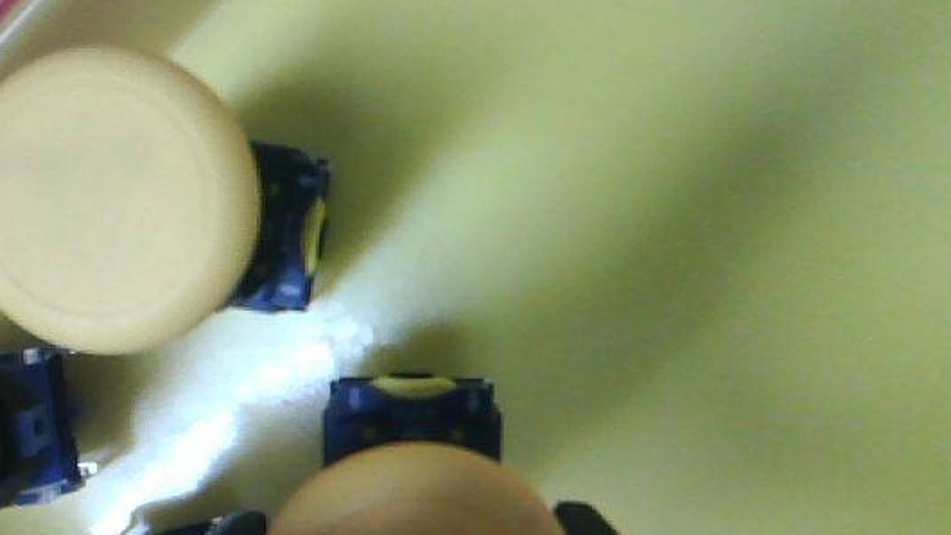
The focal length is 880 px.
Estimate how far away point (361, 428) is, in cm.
12.4
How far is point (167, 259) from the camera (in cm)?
11.1
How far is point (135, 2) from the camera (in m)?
0.17
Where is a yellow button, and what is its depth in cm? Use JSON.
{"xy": [108, 203], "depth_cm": 11.1}
